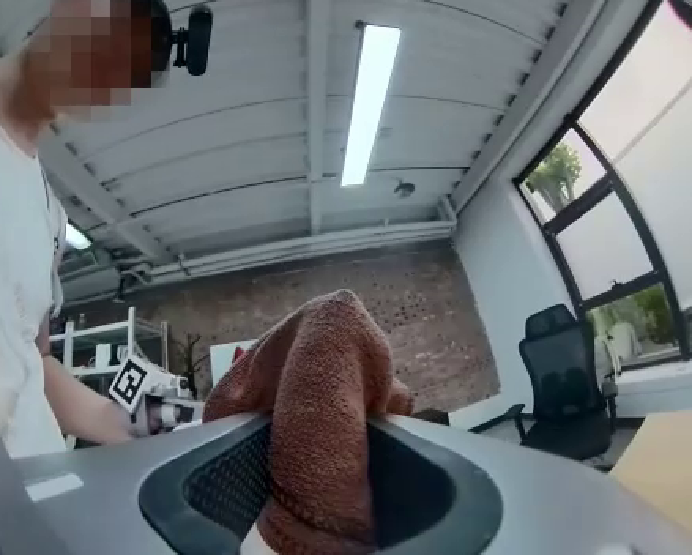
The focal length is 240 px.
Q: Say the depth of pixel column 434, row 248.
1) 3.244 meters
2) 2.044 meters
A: 1)
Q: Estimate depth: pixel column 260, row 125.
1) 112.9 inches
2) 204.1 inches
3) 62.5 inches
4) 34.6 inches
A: 3)
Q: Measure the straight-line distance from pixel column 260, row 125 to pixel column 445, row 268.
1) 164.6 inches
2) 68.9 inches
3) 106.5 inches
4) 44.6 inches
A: 3)
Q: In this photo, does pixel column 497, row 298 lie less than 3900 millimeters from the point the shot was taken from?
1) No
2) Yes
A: 2)
